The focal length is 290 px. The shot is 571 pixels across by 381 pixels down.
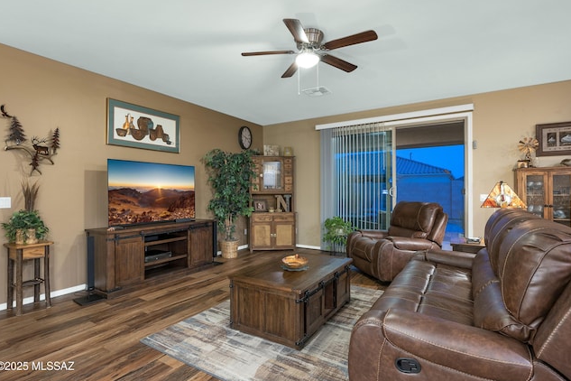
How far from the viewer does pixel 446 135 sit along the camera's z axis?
252 inches

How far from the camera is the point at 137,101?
4.13 m

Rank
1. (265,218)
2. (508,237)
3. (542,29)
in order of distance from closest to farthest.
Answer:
(508,237) → (542,29) → (265,218)

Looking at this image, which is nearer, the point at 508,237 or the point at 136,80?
the point at 508,237

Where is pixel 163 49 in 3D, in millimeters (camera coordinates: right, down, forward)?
(-1297, -1502, 3098)

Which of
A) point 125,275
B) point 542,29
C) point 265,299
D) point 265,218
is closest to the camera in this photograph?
point 265,299

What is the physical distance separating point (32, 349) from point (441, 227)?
14.1 ft

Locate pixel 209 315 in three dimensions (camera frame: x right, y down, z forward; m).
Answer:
(-0.72, 1.19, 2.78)

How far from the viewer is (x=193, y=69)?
3612mm

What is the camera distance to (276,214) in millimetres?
5768

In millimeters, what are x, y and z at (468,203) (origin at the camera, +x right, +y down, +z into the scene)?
(2875, 206, 4592)

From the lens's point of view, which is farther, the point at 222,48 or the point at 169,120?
the point at 169,120

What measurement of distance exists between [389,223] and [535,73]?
291 centimetres

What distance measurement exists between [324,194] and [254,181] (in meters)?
1.40

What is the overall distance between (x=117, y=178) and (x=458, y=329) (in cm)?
375

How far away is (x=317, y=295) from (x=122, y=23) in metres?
2.96

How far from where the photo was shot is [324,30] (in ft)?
9.01

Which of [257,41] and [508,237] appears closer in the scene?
[508,237]

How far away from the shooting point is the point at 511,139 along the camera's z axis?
170 inches

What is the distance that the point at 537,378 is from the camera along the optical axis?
3.36 feet

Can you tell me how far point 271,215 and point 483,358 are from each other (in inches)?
188

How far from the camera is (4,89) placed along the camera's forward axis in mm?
2962

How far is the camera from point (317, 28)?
2.70 m
